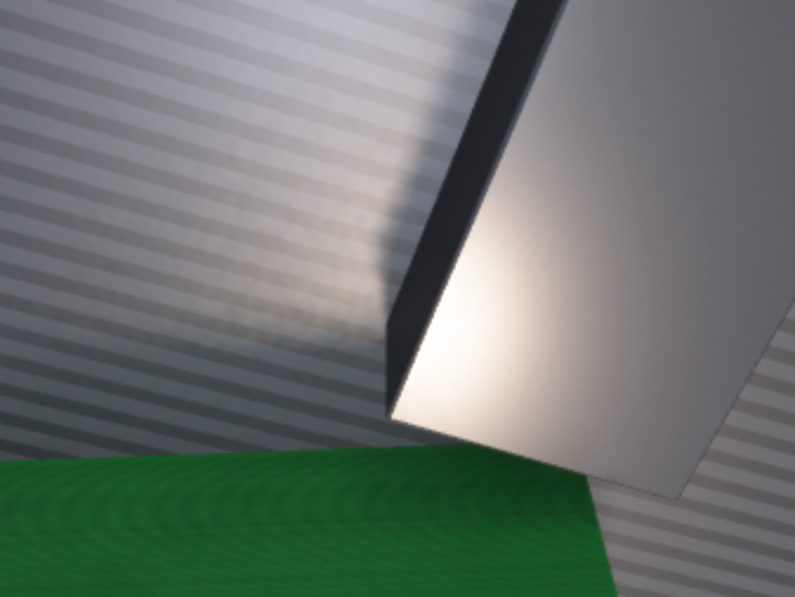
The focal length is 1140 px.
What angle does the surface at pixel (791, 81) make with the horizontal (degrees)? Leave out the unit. 0
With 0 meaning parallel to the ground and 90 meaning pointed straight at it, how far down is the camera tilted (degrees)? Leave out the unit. 62
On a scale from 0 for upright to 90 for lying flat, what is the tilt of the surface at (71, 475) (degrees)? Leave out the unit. 0
